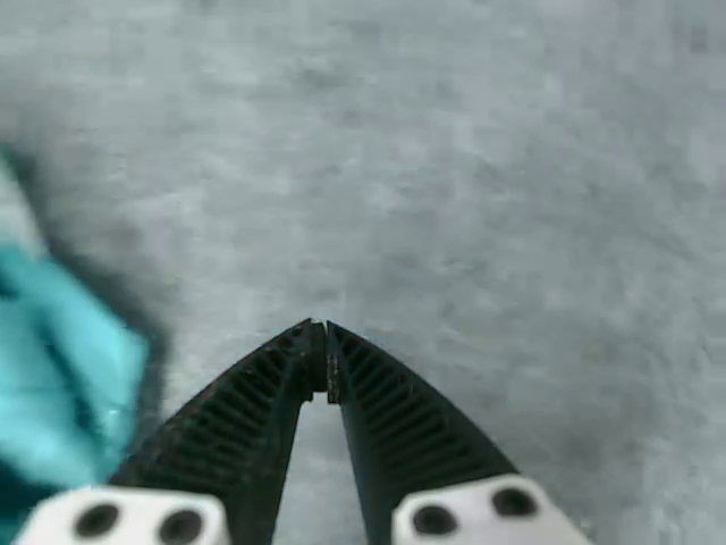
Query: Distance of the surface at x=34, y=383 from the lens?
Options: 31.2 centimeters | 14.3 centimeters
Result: 14.3 centimeters
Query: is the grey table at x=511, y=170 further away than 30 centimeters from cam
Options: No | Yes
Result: No
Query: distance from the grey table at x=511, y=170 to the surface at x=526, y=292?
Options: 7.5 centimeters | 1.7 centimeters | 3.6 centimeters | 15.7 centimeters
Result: 3.6 centimeters
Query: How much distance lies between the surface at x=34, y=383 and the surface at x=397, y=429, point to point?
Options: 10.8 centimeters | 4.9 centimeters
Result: 10.8 centimeters
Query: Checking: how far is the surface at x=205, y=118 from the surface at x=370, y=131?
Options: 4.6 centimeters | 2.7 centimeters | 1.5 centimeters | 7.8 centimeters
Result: 4.6 centimeters
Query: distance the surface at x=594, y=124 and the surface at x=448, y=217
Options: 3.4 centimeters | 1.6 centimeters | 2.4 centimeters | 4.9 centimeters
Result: 4.9 centimeters
